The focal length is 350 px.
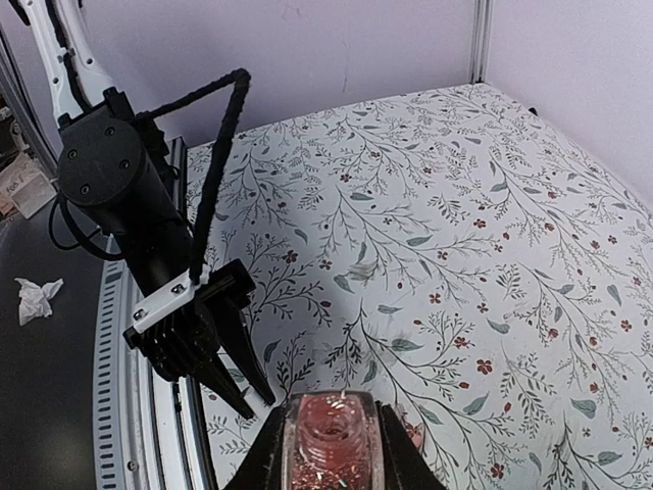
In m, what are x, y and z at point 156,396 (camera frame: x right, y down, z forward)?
(-0.181, 0.162, 0.313)

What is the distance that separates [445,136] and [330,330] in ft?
1.350

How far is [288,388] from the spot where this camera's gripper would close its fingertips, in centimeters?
24.2

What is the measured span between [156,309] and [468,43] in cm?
87.7

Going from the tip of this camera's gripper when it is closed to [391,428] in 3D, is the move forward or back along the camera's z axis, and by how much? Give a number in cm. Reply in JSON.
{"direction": "back", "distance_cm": 2.1}

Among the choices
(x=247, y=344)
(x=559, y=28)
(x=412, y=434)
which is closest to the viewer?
(x=247, y=344)

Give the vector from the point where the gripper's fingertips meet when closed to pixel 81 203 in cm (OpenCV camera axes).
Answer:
(-13.8, -7.4, 6.5)

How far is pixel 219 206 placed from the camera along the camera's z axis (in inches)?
19.91

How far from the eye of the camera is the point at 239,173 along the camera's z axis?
557mm

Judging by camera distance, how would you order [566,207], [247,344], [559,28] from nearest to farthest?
[247,344] < [566,207] < [559,28]

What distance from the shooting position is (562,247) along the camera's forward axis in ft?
1.267

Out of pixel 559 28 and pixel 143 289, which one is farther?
pixel 559 28

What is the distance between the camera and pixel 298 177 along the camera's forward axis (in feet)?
1.737

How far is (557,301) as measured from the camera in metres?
0.337

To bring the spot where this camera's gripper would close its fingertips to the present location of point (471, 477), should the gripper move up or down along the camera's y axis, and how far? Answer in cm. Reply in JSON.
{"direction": "down", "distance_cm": 15.1}

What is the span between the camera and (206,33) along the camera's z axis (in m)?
0.545

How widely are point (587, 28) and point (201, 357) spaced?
2.416ft

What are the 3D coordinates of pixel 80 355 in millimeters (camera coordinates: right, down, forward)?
(-313, 143, 348)

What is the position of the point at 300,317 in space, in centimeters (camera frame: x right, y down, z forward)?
(-2.9, 8.0, 36.7)

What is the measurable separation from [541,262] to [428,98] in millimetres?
453

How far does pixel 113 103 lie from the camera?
234mm

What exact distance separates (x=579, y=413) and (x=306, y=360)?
0.933 ft

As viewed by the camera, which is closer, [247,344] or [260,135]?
[247,344]

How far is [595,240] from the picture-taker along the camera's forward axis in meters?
0.386

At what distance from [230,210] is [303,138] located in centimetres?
20.5

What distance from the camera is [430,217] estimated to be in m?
0.445
